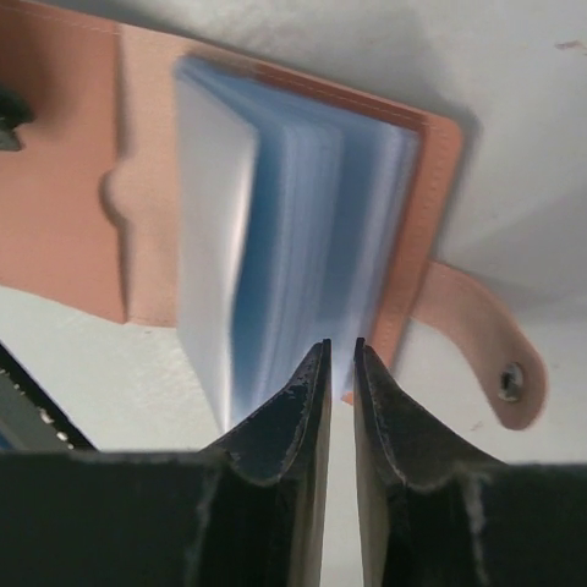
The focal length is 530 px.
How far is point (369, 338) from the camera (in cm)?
17.1
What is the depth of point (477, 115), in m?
0.131
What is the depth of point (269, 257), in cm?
13.5
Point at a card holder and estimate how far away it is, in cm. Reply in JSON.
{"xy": [84, 201], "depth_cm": 17.6}
